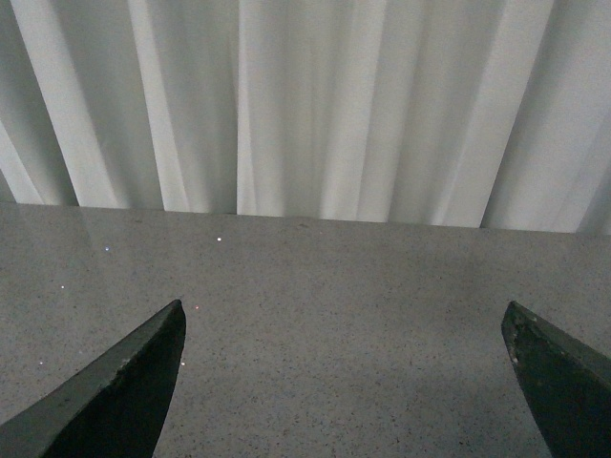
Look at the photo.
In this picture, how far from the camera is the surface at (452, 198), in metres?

0.630 m

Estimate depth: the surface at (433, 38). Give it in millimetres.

510 mm

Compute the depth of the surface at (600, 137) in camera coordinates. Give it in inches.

22.2 in

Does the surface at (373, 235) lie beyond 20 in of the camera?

Yes

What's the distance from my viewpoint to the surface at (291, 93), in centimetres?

56.4 cm

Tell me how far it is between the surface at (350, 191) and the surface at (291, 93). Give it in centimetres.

18.2 cm

